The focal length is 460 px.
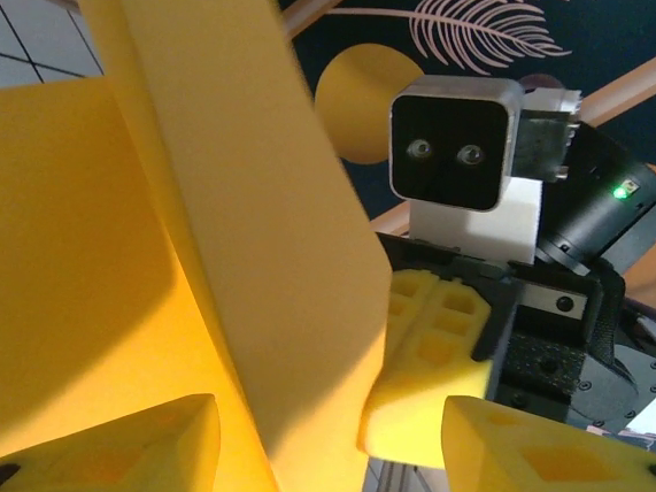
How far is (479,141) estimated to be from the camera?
15.5cm

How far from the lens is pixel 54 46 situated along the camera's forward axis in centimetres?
46.3

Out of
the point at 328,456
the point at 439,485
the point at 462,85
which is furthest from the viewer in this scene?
the point at 439,485

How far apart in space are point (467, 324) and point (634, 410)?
6.98 inches

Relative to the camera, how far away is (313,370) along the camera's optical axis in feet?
0.317

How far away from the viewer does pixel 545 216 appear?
224mm

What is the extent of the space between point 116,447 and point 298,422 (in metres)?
0.038

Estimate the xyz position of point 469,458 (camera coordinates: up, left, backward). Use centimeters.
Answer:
(-3.7, -2.5, -7.9)

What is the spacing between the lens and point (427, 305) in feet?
0.476

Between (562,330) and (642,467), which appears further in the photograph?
(562,330)

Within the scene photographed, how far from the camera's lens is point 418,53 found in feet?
2.194

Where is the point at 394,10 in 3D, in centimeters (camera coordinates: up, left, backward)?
(34.5, -9.8, -67.0)

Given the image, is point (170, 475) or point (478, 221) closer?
point (170, 475)

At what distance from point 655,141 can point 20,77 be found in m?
0.736

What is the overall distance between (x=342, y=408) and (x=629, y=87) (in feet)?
2.193

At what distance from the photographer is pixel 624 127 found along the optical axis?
603 millimetres

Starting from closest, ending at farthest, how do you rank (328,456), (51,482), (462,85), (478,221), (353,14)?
(51,482) → (328,456) → (462,85) → (478,221) → (353,14)

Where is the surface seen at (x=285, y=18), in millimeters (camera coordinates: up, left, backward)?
(353, 66, -708)

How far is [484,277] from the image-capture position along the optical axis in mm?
159

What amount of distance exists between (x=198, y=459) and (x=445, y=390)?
6.5 cm

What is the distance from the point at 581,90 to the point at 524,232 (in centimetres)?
54.8

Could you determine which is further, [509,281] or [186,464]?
[509,281]

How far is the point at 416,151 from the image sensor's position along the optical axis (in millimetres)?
167
